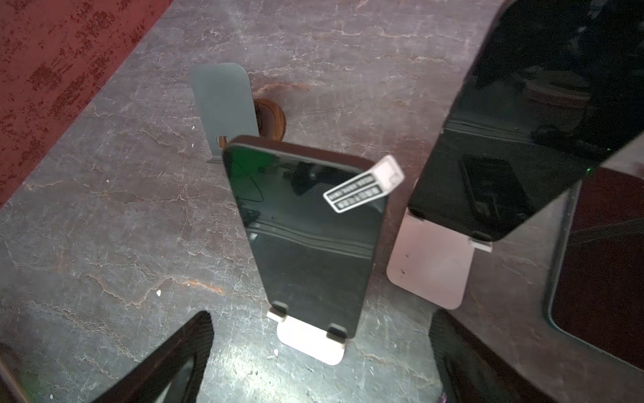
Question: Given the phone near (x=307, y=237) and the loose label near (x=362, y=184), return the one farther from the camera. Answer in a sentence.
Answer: Of the phone near (x=307, y=237) and the loose label near (x=362, y=184), the one farther from the camera is the phone.

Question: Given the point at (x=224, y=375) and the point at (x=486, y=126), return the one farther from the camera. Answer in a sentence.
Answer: Of the point at (x=224, y=375) and the point at (x=486, y=126), the one farther from the camera is the point at (x=224, y=375).

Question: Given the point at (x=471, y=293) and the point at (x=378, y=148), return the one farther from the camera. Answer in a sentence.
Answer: Of the point at (x=471, y=293) and the point at (x=378, y=148), the one farther from the camera is the point at (x=378, y=148).

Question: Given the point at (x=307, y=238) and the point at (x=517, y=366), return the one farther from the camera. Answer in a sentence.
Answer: Of the point at (x=307, y=238) and the point at (x=517, y=366), the one farther from the camera is the point at (x=517, y=366).

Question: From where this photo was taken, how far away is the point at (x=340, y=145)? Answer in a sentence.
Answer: The camera's distance to the point at (x=340, y=145) comes out to 11.0 in.

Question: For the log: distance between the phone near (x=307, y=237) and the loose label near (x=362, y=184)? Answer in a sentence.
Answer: The vector from the phone near (x=307, y=237) to the loose label near (x=362, y=184) has a length of 1.7 in.

